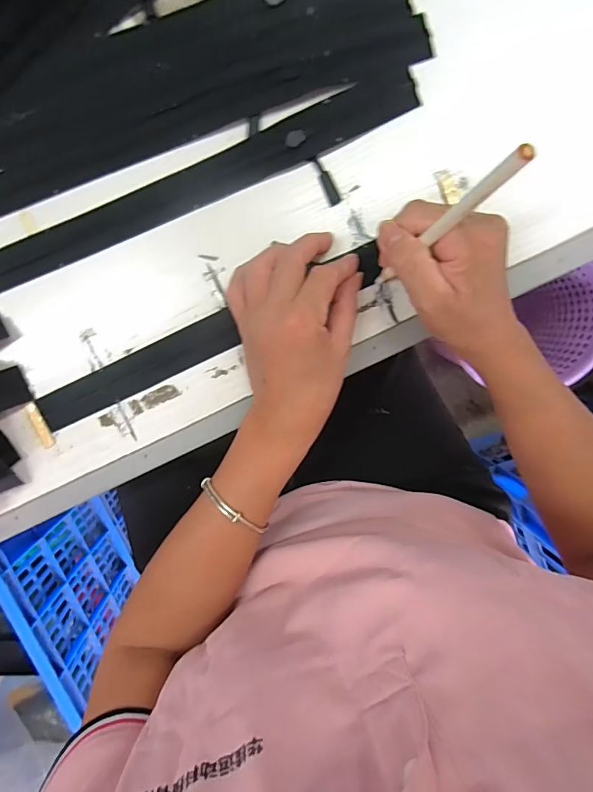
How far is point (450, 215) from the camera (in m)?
0.259
